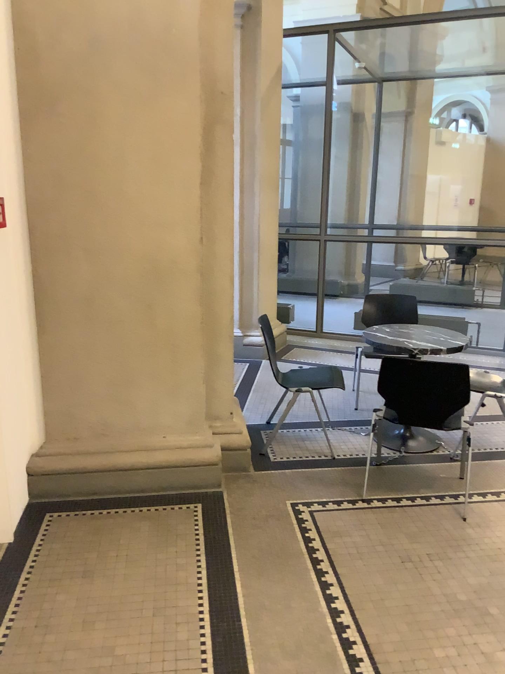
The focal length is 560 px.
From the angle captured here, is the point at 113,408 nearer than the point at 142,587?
No

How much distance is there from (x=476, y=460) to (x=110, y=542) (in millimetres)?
2026

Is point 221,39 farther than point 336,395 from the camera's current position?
No

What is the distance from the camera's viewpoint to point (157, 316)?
2924mm

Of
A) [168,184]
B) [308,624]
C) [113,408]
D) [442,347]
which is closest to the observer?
[308,624]

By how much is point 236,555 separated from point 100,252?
1.59m

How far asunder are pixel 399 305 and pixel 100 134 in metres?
2.69

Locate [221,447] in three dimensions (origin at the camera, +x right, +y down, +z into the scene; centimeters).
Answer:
(-18, 71, 338)

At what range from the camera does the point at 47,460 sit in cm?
297

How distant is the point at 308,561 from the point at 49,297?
1.77 m

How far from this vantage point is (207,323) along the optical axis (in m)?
3.11

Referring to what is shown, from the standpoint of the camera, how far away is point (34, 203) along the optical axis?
272 cm

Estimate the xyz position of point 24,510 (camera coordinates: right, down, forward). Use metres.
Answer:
(-1.14, 0.90, 2.79)

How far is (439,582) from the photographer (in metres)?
2.34

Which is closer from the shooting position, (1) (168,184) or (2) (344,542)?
(2) (344,542)

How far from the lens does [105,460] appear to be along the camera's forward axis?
301 centimetres

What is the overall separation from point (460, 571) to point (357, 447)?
124cm

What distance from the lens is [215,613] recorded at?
84.6 inches

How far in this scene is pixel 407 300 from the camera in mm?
4527

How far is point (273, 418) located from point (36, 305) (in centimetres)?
183

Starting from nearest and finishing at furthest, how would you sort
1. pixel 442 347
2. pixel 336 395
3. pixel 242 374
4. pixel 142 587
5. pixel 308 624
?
pixel 308 624 → pixel 142 587 → pixel 442 347 → pixel 336 395 → pixel 242 374

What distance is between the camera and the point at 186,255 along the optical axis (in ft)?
9.40

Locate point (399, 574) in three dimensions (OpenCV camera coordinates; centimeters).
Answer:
(63, 104, 238)
